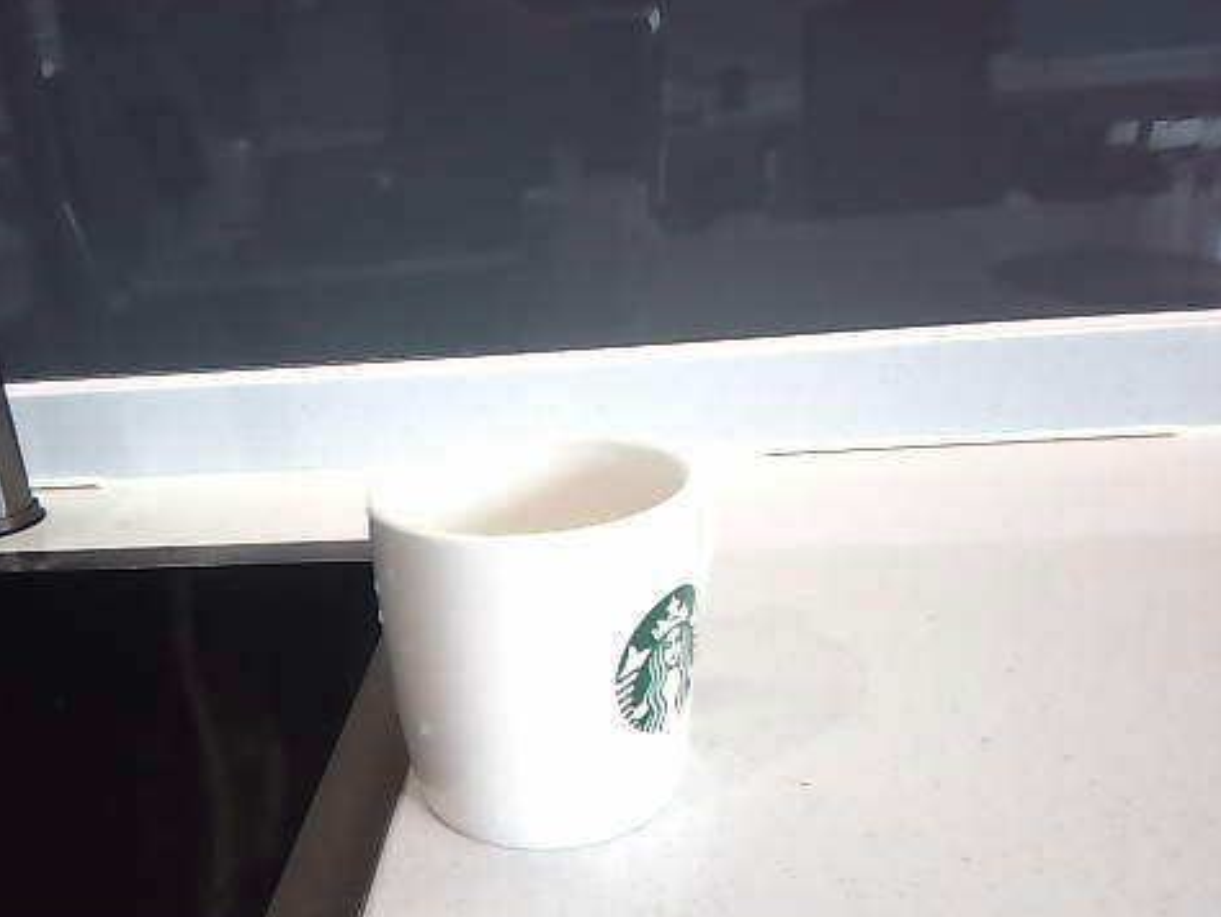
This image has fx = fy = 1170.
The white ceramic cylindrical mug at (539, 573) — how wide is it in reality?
around 7.8cm
